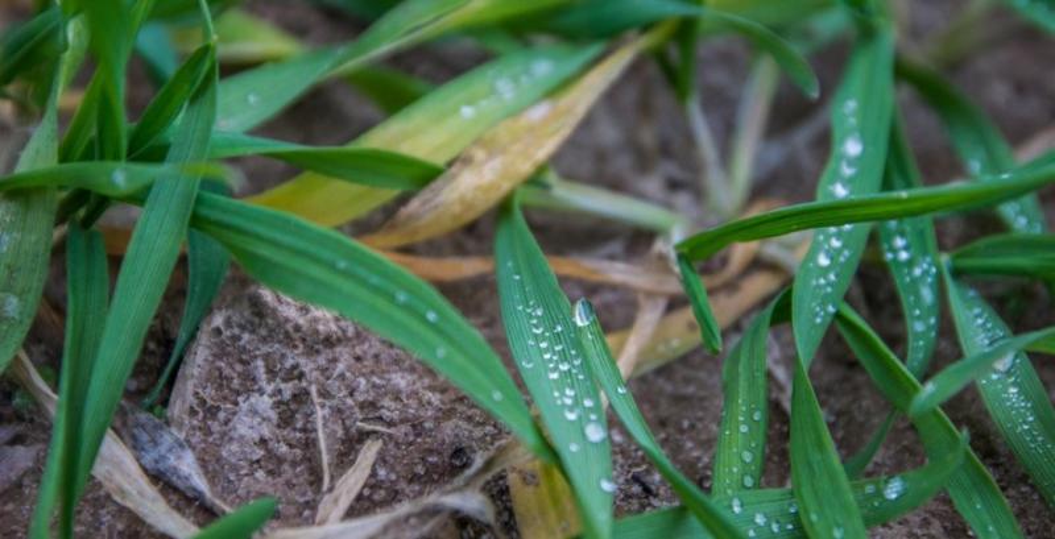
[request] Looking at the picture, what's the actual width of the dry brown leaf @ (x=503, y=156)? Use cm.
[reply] 1.2cm
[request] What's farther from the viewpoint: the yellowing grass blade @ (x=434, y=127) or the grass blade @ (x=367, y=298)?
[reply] the yellowing grass blade
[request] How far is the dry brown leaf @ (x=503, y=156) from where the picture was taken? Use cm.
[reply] 33.0cm
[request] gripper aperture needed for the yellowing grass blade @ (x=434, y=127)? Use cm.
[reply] 1.3cm
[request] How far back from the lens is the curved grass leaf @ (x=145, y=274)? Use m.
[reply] 0.278m
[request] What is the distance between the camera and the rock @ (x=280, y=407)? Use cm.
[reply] 29.7cm
